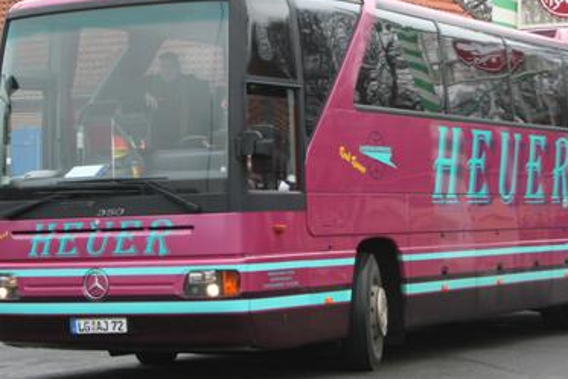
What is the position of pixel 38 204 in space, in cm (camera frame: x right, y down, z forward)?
(-194, 12, 1161)

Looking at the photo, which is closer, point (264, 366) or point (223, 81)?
point (223, 81)

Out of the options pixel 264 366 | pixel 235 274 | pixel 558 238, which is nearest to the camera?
pixel 235 274

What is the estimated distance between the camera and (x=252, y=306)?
1101 centimetres

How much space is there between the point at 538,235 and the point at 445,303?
271 centimetres

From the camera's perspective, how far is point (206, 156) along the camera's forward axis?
11087 millimetres

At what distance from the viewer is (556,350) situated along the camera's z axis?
14.9 m

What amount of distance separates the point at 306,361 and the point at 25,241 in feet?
10.3

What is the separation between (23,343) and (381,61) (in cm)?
400

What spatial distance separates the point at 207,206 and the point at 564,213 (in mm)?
7208

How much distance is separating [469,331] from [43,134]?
24.5 feet

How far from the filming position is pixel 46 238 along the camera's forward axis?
11.6 m

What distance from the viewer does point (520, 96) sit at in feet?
52.8

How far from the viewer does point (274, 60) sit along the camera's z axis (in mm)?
11543

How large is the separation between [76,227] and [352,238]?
240cm

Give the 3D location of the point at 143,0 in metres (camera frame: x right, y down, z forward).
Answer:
(-1.12, -1.51, 11.67)

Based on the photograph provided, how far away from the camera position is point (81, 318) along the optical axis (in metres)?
11.4

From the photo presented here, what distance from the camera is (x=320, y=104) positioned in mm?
11966

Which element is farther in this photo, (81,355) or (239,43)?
(81,355)

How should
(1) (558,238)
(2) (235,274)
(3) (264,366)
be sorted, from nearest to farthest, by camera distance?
(2) (235,274) → (3) (264,366) → (1) (558,238)

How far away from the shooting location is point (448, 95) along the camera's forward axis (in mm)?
14358

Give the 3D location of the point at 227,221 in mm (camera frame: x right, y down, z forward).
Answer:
(-420, 238, 10923)

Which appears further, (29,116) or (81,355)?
(81,355)
